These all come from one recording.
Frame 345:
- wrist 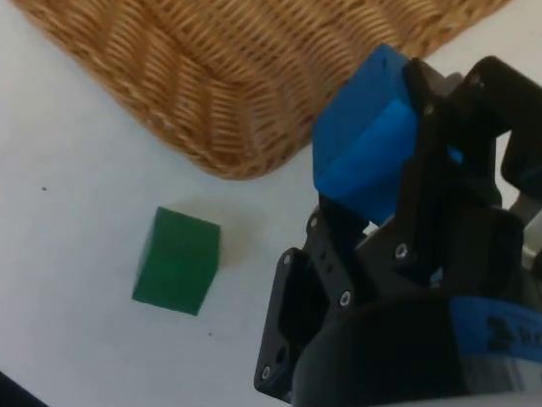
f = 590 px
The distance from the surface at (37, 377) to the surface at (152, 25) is 0.350m.
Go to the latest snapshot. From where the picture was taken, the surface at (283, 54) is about 0.362m away.
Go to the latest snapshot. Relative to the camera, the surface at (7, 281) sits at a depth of 0.475m.
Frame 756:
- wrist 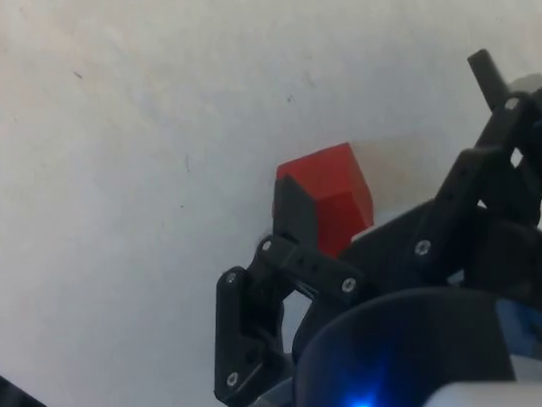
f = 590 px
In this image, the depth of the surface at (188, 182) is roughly 0.399m.
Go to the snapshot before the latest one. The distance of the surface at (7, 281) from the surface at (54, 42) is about 0.242m.
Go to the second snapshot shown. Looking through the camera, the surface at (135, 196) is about 0.409m away.
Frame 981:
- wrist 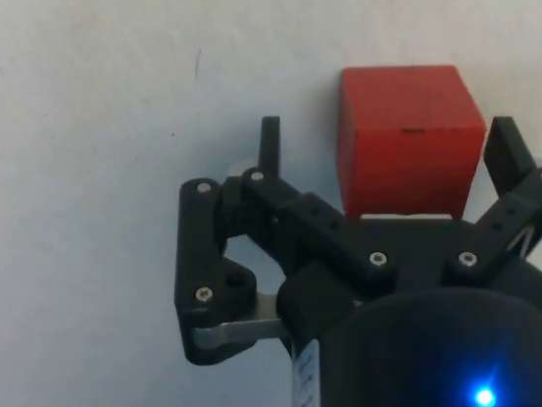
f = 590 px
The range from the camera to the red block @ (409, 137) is 0.216m.
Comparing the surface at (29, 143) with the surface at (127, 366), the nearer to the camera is the surface at (29, 143).
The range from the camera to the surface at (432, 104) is 0.227m.
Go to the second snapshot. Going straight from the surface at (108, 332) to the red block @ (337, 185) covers 0.266m.
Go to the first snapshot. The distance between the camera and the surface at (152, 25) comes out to 0.348m.
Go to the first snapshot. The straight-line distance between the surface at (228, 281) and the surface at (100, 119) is 0.165m.
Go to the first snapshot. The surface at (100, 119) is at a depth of 0.401m.
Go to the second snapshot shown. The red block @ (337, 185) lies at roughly 0.339m from the camera.
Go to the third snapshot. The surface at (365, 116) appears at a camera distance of 0.222m.
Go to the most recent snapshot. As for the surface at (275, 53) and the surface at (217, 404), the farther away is the surface at (217, 404).
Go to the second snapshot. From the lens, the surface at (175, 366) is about 0.526m away.
